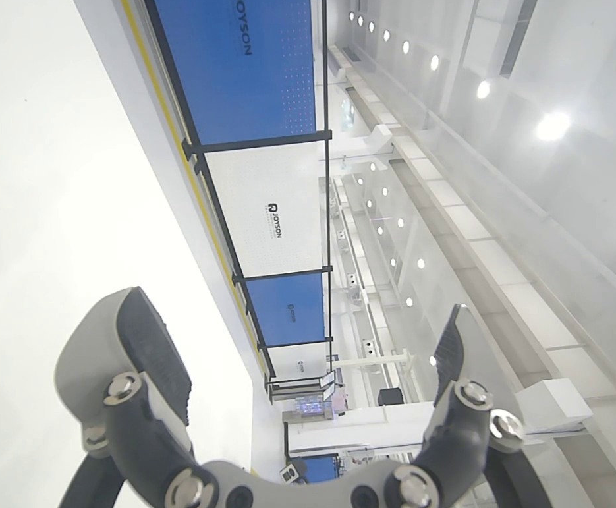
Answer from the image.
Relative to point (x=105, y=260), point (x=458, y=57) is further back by 3.92 metres.
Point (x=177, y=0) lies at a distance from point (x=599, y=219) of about 3.62 metres.
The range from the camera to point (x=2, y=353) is 0.19 metres.
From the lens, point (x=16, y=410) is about 0.19 metres away.
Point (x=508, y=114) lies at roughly 3.63 metres from the camera.
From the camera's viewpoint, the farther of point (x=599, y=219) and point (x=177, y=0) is point (x=599, y=219).
